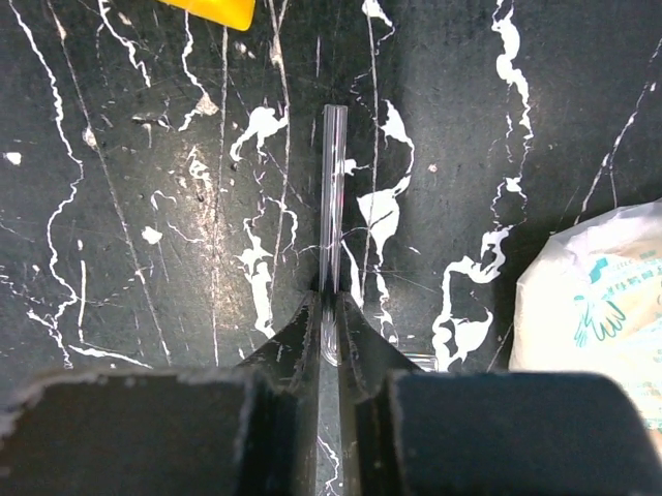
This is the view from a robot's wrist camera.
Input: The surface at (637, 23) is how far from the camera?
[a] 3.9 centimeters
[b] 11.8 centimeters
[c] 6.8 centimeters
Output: b
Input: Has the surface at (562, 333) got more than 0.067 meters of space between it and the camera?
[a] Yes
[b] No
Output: a
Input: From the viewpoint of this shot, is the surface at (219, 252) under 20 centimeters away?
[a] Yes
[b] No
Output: a
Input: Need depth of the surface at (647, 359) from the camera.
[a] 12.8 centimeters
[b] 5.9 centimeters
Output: a
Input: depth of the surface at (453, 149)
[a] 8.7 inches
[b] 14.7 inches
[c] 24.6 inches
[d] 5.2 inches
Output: d
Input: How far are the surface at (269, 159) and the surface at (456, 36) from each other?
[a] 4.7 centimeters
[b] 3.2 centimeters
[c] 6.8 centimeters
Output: c
